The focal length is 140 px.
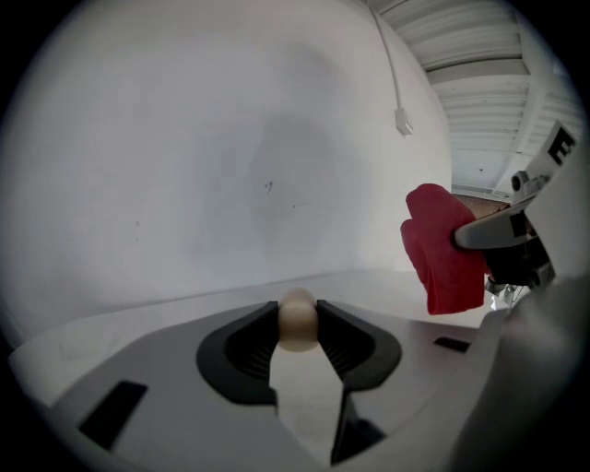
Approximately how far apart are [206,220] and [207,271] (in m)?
0.09

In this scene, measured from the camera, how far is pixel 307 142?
25.8cm

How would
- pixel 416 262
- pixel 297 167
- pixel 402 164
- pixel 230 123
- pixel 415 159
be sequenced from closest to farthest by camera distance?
1. pixel 416 262
2. pixel 230 123
3. pixel 297 167
4. pixel 402 164
5. pixel 415 159

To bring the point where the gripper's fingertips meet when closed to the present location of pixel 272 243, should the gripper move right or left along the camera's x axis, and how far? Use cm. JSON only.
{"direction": "left", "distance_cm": 5.4}

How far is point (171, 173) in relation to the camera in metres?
0.17

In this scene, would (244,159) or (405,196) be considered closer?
(244,159)

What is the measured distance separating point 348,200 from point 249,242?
265 millimetres

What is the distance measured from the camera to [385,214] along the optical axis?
1.429 feet

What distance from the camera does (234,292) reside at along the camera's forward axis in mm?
247

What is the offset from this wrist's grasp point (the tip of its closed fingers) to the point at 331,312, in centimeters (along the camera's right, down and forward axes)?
(1.4, -0.6, -3.1)

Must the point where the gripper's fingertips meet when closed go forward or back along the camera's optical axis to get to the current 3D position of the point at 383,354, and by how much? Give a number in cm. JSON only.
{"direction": "back", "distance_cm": 7.2}

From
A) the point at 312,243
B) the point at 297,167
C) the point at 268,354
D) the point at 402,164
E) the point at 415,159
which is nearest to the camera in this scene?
the point at 268,354

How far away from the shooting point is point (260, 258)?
268 millimetres

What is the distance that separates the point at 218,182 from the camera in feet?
0.68

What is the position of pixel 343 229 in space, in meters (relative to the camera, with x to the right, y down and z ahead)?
(0.126, -0.019, 0.354)

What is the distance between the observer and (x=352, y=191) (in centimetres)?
34.2

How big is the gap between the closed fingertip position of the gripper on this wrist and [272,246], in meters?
0.18

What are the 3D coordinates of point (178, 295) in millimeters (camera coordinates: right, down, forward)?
(-220, 111, 204)

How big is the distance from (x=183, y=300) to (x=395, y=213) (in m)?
0.68

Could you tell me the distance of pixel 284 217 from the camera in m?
0.27

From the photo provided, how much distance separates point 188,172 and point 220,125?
0.10 m

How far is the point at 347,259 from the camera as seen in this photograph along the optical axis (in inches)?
15.14

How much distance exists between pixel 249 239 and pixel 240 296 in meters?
0.11

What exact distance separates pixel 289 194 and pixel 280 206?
2.9 cm

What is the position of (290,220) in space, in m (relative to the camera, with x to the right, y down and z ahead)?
(-0.010, -0.032, 0.282)

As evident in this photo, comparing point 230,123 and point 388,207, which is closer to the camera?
point 230,123

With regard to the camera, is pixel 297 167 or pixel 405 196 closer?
pixel 297 167
